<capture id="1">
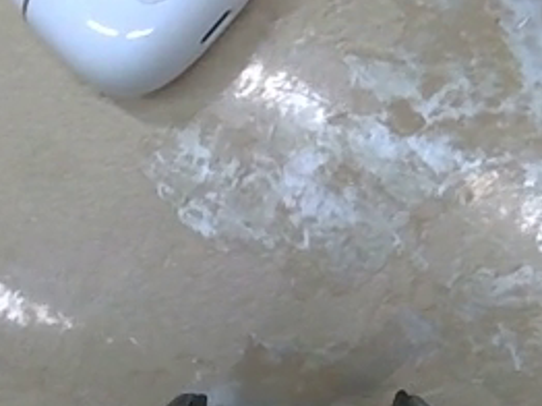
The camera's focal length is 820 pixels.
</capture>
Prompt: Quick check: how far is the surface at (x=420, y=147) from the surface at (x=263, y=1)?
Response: 4.7 centimeters

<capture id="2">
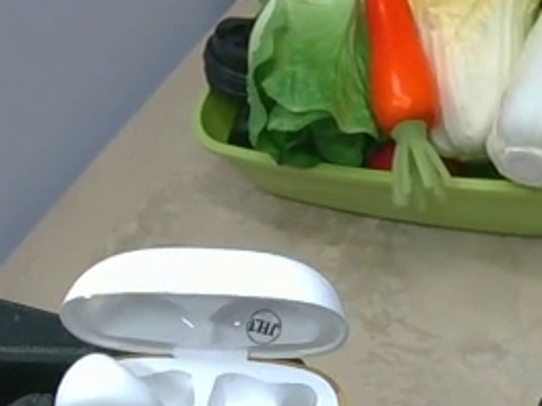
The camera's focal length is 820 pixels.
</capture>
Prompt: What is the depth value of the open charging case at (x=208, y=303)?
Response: 14.6 centimeters

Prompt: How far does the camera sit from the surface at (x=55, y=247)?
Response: 76.8 centimeters

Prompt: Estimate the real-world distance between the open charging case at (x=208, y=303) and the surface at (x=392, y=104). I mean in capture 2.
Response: 40.1 centimeters

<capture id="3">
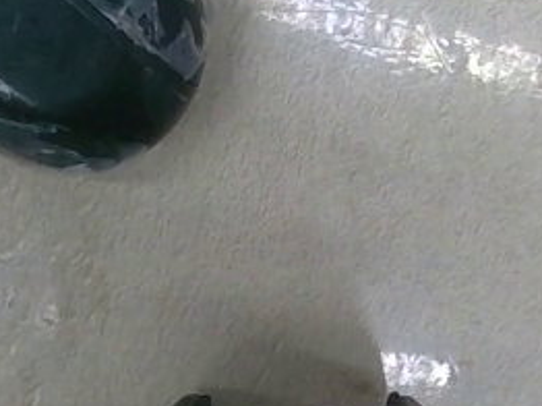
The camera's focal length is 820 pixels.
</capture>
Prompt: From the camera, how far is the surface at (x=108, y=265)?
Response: 14.2 centimeters

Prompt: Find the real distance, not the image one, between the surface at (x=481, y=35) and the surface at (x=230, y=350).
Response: 7.0 centimeters

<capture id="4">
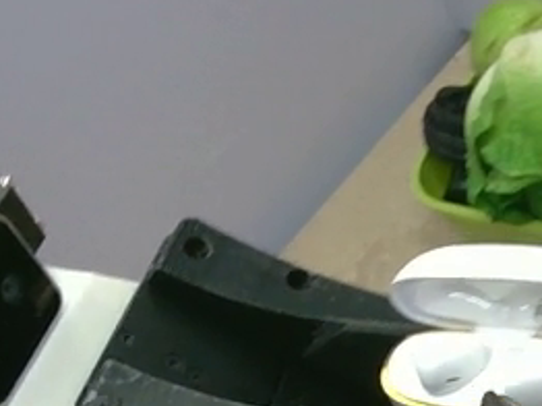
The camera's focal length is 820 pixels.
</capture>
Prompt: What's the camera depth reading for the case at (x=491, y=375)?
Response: 18.0 centimeters

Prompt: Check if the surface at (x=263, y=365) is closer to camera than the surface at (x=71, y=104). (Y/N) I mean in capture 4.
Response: Y

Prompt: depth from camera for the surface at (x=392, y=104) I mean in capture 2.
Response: 52.9 centimeters

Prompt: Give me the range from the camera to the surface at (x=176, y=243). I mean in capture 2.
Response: 70.9 centimeters

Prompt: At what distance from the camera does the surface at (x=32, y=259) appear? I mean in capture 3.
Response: 14.0 centimeters

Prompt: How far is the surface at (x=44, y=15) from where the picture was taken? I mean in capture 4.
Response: 73.2 centimeters

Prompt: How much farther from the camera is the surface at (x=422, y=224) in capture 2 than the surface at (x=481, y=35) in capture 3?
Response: 47.5 centimeters

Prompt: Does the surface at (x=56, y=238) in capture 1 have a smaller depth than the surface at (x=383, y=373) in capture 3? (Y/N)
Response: N

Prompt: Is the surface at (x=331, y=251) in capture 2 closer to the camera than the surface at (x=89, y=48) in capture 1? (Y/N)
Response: N

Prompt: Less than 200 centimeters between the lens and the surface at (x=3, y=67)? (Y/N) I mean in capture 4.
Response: Y

